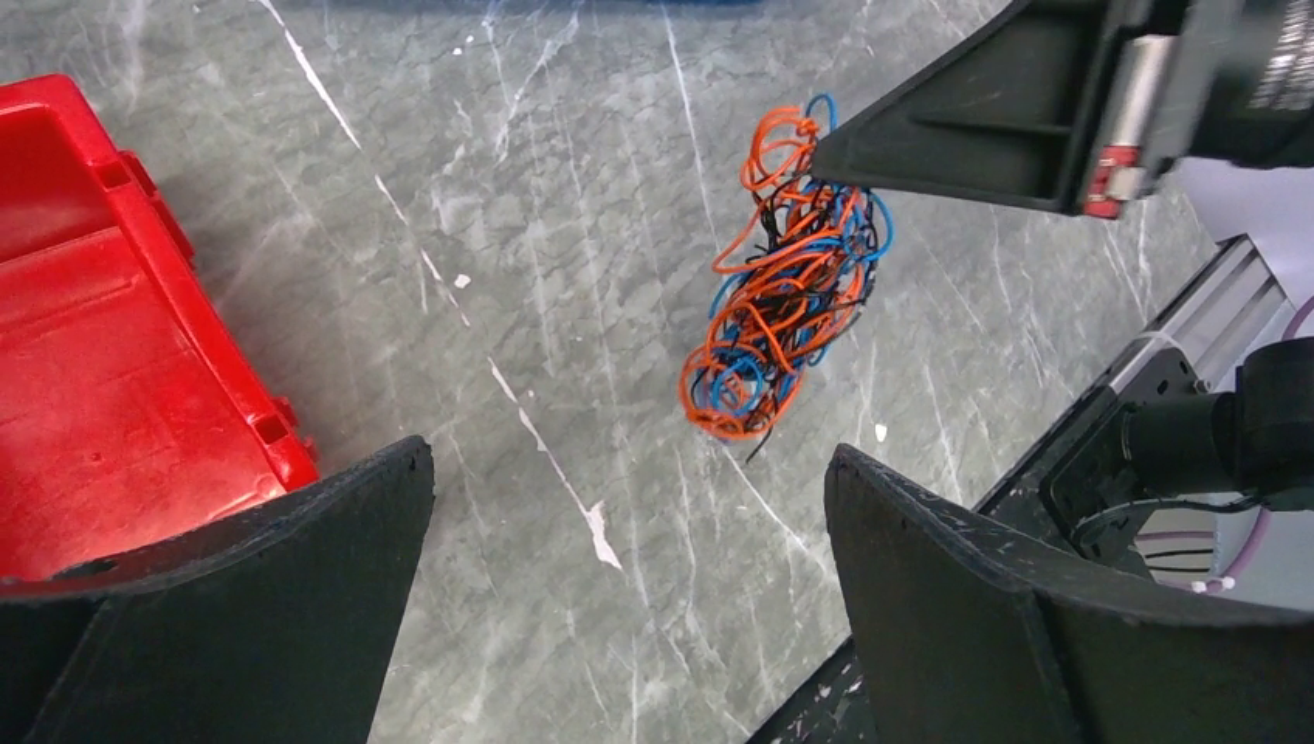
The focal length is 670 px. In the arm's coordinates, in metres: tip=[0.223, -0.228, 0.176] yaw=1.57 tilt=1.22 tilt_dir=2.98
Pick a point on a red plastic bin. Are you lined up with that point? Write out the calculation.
Red plastic bin: at (147, 434)
Where the gripper would land if lowered vertically: (492, 515)
Gap right in the picture ≈ -0.132 m
Gap up in the picture ≈ 0.023 m
Picture right, in the arm's axes = (cos(yaw), sin(yaw)) = (cos(1.57), sin(1.57)) = (0.001, 1.000)
Picture up, in the arm's axes = (-sin(yaw), cos(yaw)) = (-1.000, 0.001)
Move = gap right × picture right + gap up × picture up = -0.132 × (0.001, 1.000) + 0.023 × (-1.000, 0.001) = (-0.023, -0.132) m
Target = tip + move = (0.223, -0.228) + (-0.023, -0.132) = (0.200, -0.360) m
Distance to move = √((-0.023)² + (-0.132)²) = 0.134 m
Lined up (within 0.02 m)? 0.134 ≥ 0.02, so no
